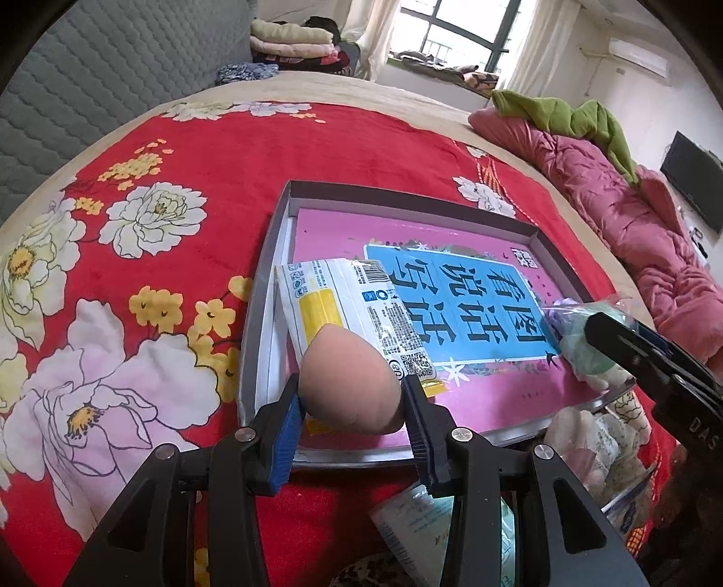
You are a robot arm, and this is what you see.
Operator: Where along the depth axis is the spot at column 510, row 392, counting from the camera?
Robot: Approx. 16.2 centimetres.
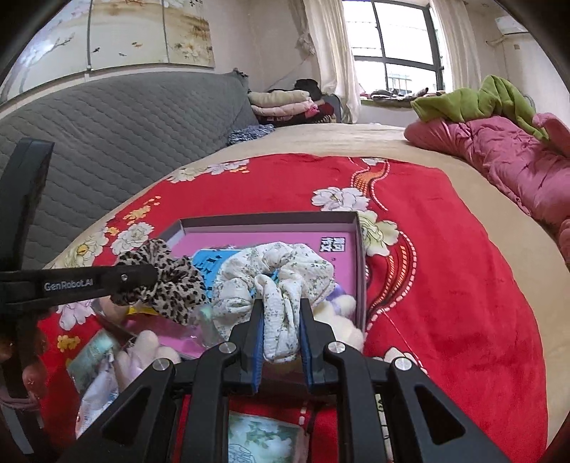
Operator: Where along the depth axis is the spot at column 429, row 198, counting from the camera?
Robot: Approx. 33.3 centimetres.
